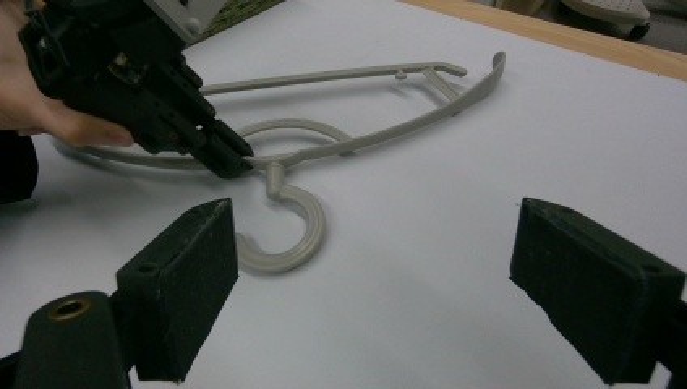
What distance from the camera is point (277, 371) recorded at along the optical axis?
0.587 ft

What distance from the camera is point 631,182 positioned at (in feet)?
0.79

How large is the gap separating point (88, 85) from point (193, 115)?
0.07m

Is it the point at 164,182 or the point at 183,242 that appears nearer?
the point at 183,242

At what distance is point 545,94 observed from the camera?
308 millimetres

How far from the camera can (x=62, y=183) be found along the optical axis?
281 millimetres

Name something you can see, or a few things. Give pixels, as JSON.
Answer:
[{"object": "hanger", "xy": [297, 255]}]

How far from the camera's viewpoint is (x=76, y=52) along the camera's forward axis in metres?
0.18

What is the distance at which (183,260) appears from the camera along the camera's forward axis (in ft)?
0.24

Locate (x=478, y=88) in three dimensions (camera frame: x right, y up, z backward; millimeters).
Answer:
(118, 92, -306)

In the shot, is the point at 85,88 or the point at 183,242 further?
the point at 85,88

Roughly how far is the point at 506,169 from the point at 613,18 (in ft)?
5.52

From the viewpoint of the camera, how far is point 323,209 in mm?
245

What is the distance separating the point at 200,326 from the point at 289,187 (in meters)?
0.18

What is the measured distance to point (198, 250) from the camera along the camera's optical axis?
0.258ft

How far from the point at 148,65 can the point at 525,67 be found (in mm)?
321

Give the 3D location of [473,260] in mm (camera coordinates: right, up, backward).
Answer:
(79, -40, -211)

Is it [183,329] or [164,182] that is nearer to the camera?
[183,329]
